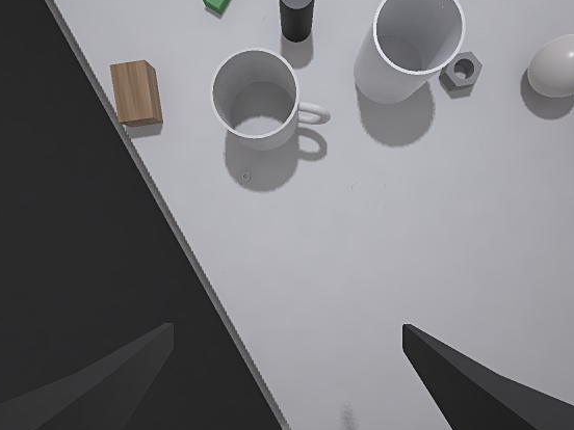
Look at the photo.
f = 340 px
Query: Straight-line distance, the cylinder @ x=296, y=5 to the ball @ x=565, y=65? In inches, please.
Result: The distance is about 11.6 inches.
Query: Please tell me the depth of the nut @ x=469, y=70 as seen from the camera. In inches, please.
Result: About 16.1 inches from the camera.
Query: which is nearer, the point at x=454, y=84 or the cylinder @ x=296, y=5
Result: The cylinder @ x=296, y=5 is closer to the camera.
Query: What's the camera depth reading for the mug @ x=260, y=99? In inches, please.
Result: Around 16.6 inches.
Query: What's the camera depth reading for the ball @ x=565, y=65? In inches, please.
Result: It's roughly 14.1 inches from the lens.
